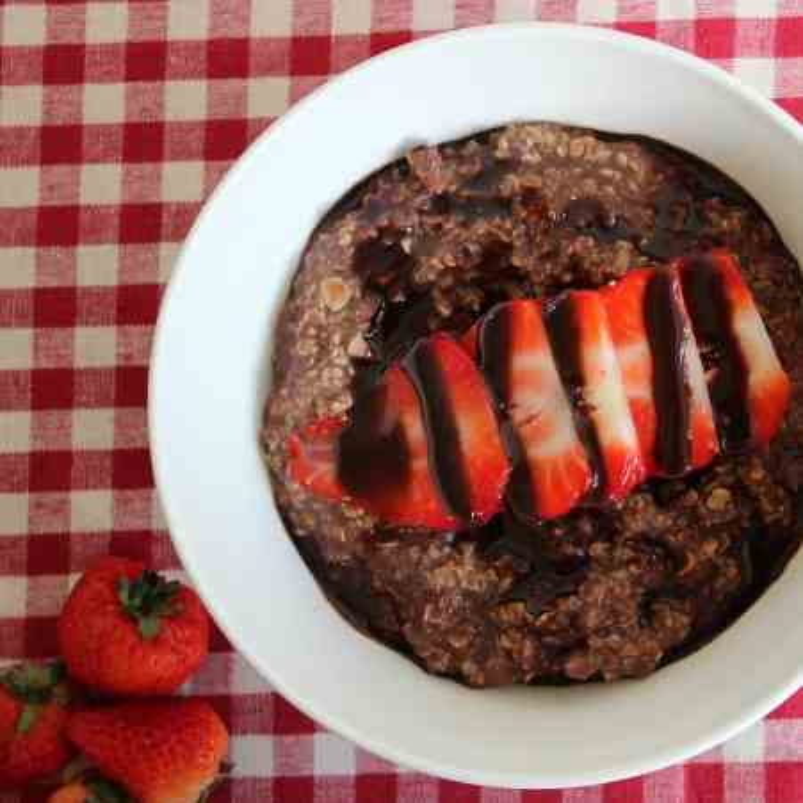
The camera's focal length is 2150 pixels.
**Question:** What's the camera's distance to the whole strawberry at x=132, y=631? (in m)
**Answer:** Approximately 0.428 meters.

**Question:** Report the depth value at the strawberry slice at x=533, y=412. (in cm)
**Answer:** Roughly 40.6 centimeters from the viewpoint.

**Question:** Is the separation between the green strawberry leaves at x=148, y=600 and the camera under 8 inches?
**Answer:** No

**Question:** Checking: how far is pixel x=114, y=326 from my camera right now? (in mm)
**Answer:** I'd estimate 453 millimeters.

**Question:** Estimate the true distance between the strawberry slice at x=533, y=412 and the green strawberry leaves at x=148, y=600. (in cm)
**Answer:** About 8.8 centimeters, straight-line.

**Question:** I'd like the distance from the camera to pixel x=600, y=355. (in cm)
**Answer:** Looks like 40.4 centimeters.

